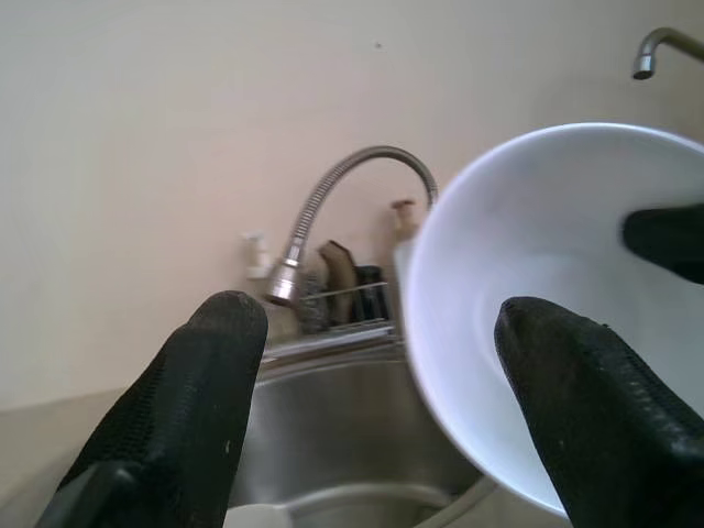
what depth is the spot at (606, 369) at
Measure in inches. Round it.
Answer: 3 inches
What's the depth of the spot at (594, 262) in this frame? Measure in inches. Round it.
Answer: 7 inches
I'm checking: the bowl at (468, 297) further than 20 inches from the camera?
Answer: No
